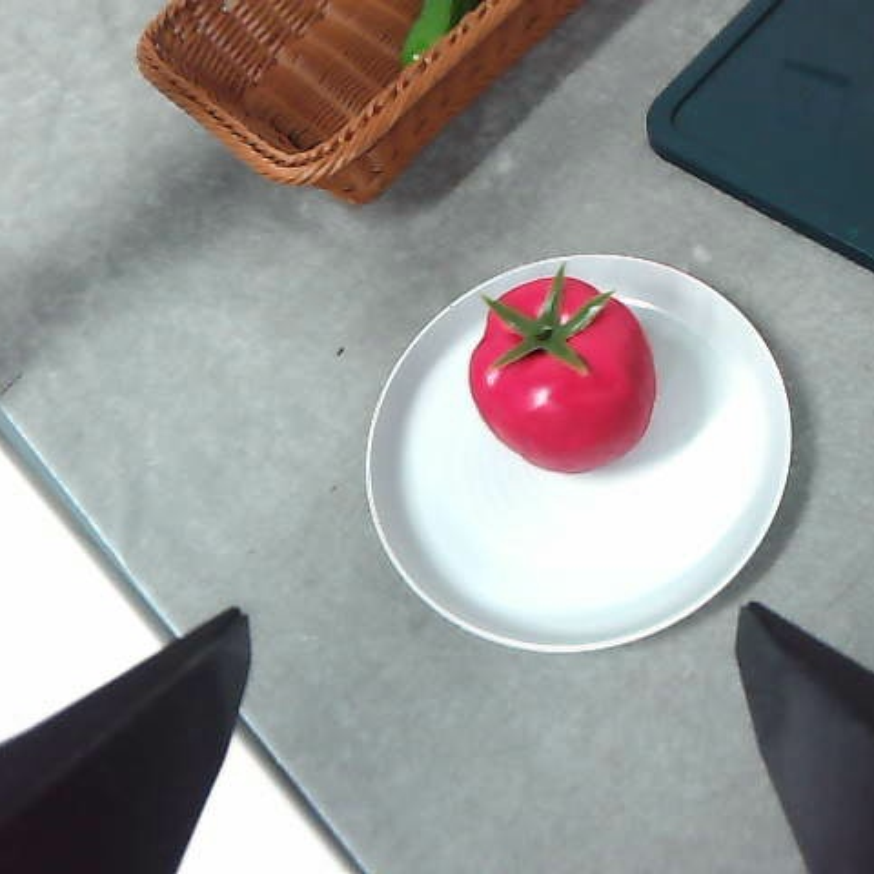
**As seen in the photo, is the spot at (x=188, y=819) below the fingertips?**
Yes.

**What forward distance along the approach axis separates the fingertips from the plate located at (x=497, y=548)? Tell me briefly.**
Roughly 8.4 inches ahead of the tips.

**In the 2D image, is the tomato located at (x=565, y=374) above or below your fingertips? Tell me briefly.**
In the 2D image, the tomato located at (x=565, y=374) is above the fingertips.

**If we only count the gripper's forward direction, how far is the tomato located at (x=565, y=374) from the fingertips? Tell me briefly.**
7.8 inches along the approach axis.

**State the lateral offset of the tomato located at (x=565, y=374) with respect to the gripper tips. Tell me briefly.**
1.1 inches to the right, roughly.

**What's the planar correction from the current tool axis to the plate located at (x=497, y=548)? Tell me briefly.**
It's 0.1 inches to the right and 4.2 inches down.

